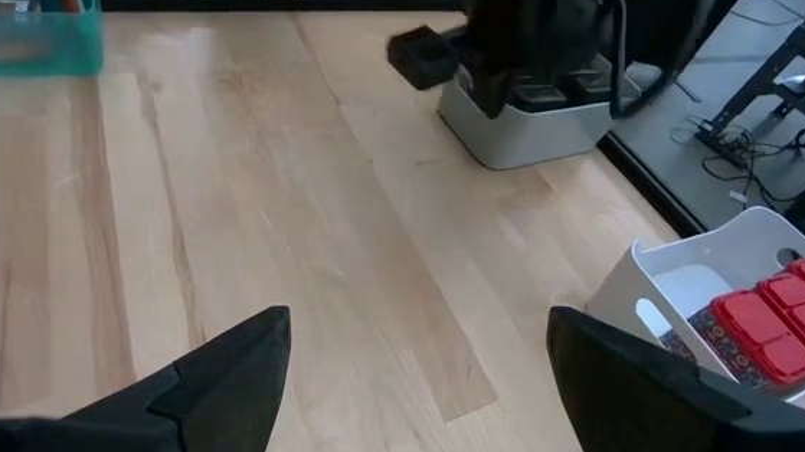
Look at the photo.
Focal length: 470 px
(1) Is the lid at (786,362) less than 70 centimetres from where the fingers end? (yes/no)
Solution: Yes.
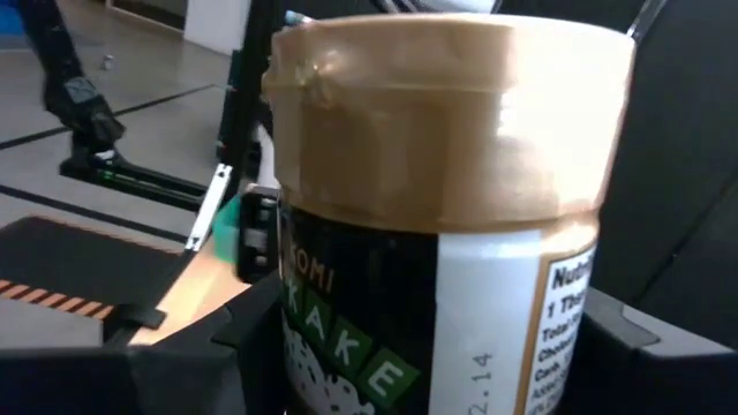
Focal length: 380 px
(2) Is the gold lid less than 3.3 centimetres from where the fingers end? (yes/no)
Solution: No.
